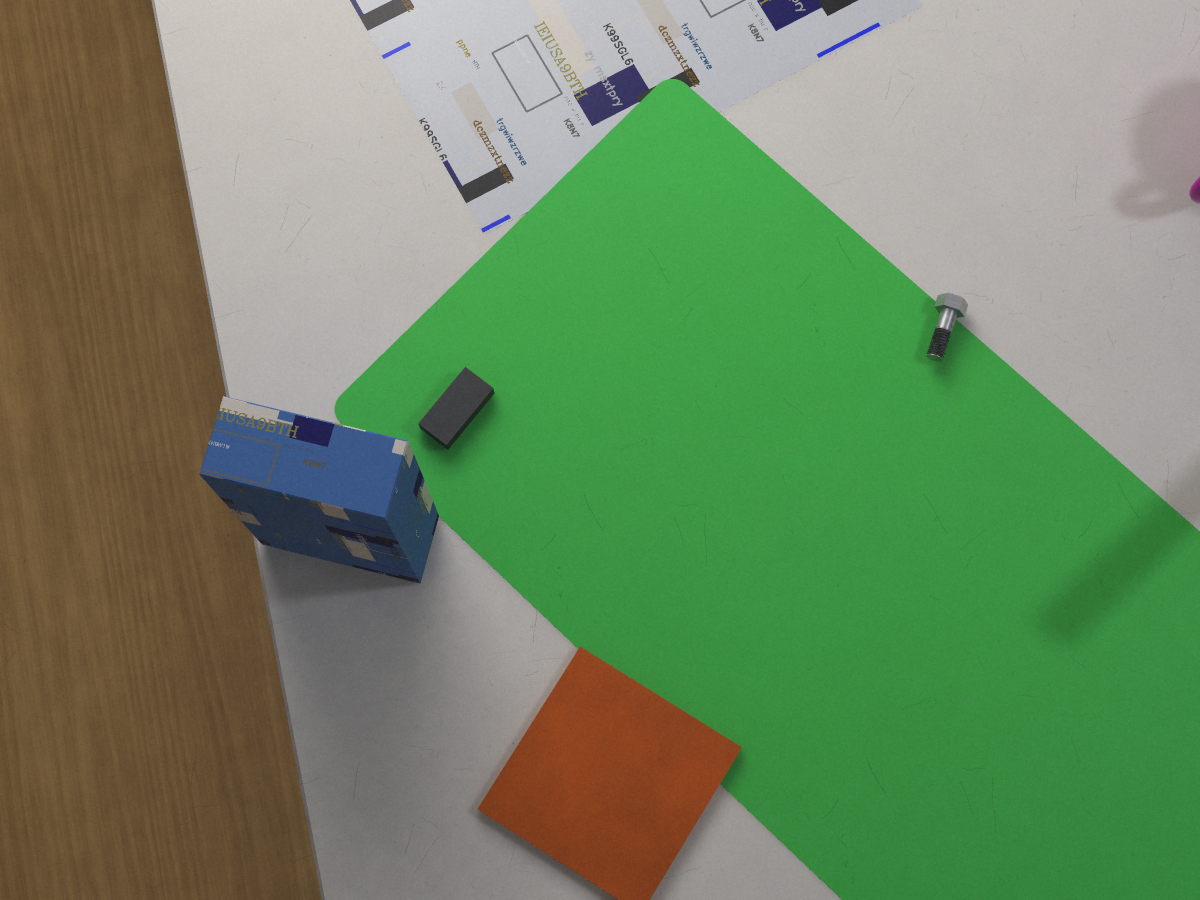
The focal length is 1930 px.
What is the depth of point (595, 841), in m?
1.029
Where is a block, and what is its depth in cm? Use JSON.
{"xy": [456, 408], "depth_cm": 108.1}
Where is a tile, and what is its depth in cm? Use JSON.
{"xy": [610, 778], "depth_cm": 103.7}
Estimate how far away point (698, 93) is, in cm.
113.9
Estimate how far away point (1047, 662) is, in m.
1.057
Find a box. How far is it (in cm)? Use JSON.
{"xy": [322, 488], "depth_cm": 90.6}
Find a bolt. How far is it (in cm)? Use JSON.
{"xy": [945, 323], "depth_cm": 109.1}
